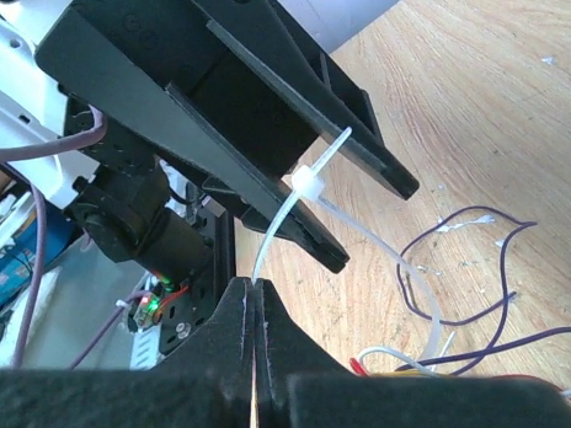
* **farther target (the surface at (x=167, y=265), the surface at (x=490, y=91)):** the surface at (x=167, y=265)
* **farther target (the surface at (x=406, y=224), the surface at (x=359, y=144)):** the surface at (x=406, y=224)
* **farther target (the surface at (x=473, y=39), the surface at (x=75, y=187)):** the surface at (x=473, y=39)
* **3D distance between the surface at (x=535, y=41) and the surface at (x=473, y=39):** 2.7 inches
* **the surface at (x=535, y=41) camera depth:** 15.8 inches
